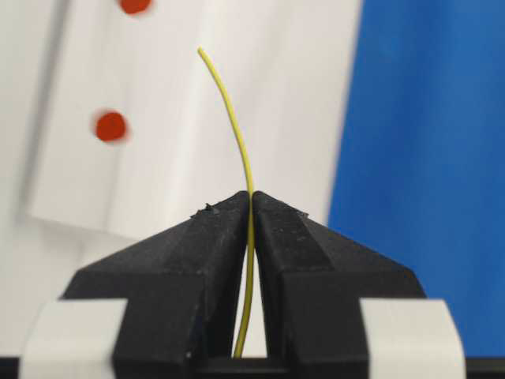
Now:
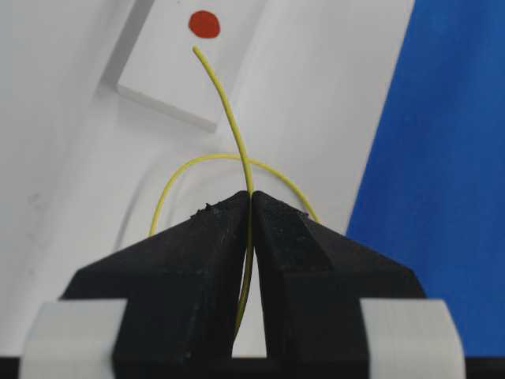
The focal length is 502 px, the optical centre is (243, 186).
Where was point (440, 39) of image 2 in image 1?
[397, 68]
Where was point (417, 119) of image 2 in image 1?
[378, 170]
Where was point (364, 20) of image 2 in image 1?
[302, 71]
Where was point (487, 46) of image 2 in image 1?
[454, 65]
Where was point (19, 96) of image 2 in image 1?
out of view
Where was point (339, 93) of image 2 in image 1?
[283, 164]
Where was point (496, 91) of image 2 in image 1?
[469, 118]
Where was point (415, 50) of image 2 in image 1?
[369, 88]
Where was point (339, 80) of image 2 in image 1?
[281, 148]
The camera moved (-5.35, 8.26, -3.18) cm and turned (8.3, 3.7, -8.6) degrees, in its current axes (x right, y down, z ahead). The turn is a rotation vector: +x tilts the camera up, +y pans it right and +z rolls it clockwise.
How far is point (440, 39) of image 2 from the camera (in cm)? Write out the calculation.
Same point in image 1: (397, 68)
Lens distortion: small
With the camera's turn undone = (397, 68) rotated by (-8.3, -3.7, 8.6) degrees = (369, 165)
Parallax in y = 165 - 39 = 126 px
Pixels from centre = 165 - 186 = -21 px
Depth = (focal length * move down - pixels from centre * move ahead) / parallax = (502 * 8.26 - (-21) * (-3.18)) / 126 = (4146.52 - 66.78) / 126 = 4079.74 / 126 = 32.4 cm
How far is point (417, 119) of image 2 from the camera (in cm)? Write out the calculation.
Same point in image 1: (378, 170)
Lens distortion: small
With the camera's turn undone = (378, 170) rotated by (-8.3, -3.7, 8.6) degrees = (340, 260)
Parallax in y = 260 - 119 = 141 px
Pixels from centre = 260 - 186 = 74 px
Depth = (focal length * move down - pixels from centre * move ahead) / parallax = (502 * 8.26 - 74 * (-3.18)) / 141 = (4146.52 - (-235.32)) / 141 = 4381.84 / 141 = 31.1 cm
